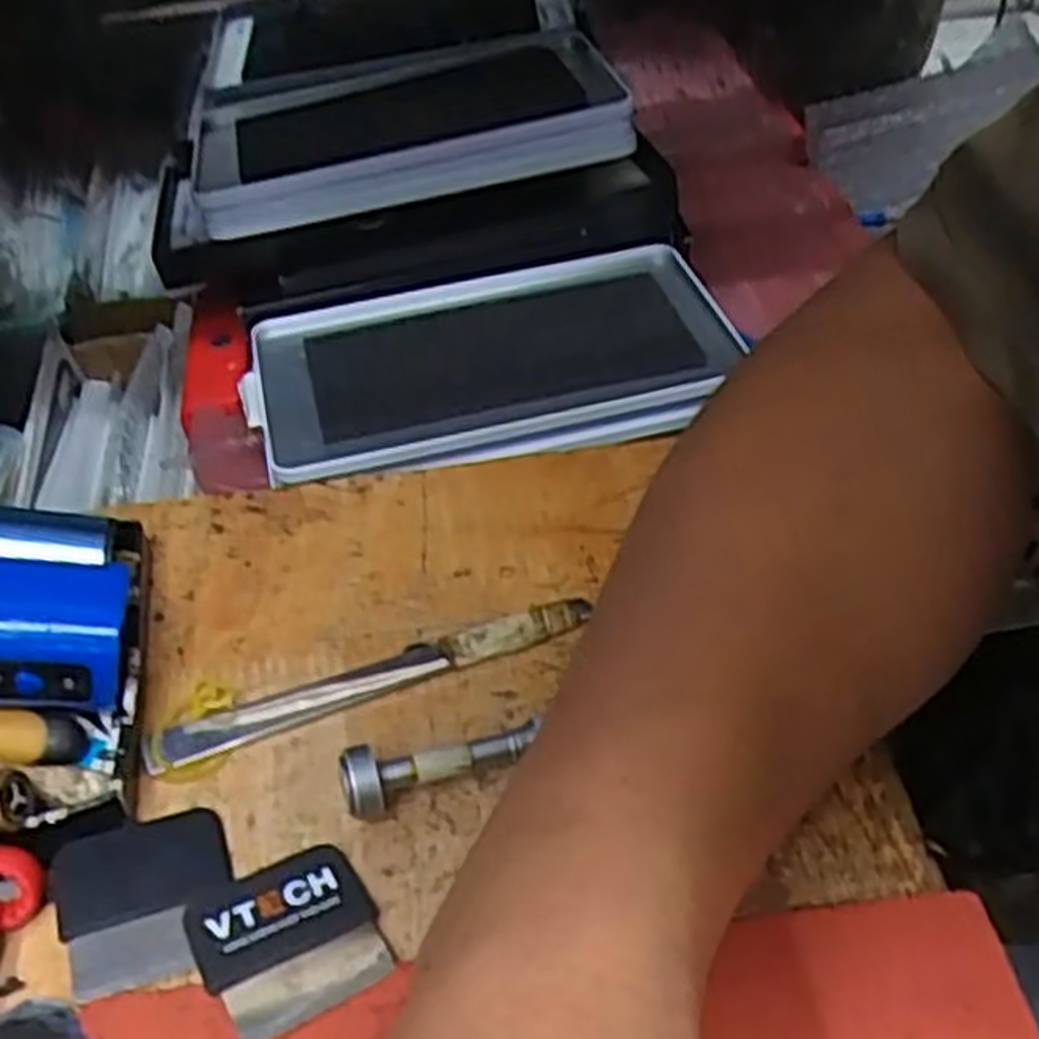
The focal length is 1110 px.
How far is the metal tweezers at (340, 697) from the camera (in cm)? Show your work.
Edge pixels: (142, 759), (593, 606)
Real span across the line of sight: about 13.3 cm
Span in the image = sqrt((593 - 142)^2 + (759 - 606)^2) = 476 px
Depth = focal length * real span / span in the image = 1110 * 13.3 / 476 = 31.0 cm
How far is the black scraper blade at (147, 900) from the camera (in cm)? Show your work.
Edge pixels: (57, 920), (233, 878)
Real span across the line of sight: about 4.3 cm
Span in the image = sqrt((233 - 57)^2 + (920 - 878)^2) = 181 px
Depth = focal length * real span / span in the image = 1110 * 4.3 / 181 = 26.4 cm
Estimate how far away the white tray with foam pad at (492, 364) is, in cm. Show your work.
Edge pixels: (244, 414), (729, 320)
Real span across the line of sight: about 19.3 cm
Span in the image = sqrt((729 - 244)^2 + (414 - 320)^2) = 494 px
Depth = focal length * real span / span in the image = 1110 * 19.3 / 494 = 43.4 cm
